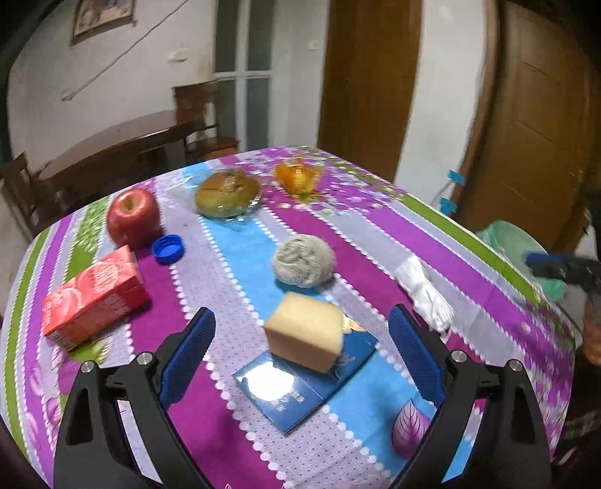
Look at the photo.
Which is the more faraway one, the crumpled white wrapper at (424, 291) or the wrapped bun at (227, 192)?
wrapped bun

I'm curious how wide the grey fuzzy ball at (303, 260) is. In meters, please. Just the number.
0.057

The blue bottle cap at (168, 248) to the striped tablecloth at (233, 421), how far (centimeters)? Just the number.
20.7

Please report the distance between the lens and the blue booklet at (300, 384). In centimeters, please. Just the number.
13.8

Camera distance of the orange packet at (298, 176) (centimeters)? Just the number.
34.5

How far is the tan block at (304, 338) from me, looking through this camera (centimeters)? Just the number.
12.6

